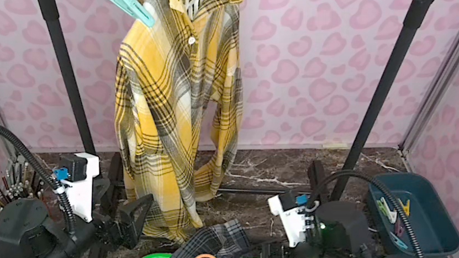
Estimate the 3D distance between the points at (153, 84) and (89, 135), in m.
0.31
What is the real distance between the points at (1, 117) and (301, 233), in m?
0.90
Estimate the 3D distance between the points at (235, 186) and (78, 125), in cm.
48.8
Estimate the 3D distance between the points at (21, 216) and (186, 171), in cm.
34.8
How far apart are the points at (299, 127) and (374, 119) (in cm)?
44.4
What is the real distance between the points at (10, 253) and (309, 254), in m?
0.44
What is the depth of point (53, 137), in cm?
124.7
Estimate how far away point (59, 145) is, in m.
1.28
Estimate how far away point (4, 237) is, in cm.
47.1
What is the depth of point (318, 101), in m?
1.16
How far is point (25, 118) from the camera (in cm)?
119.5
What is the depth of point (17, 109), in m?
1.16
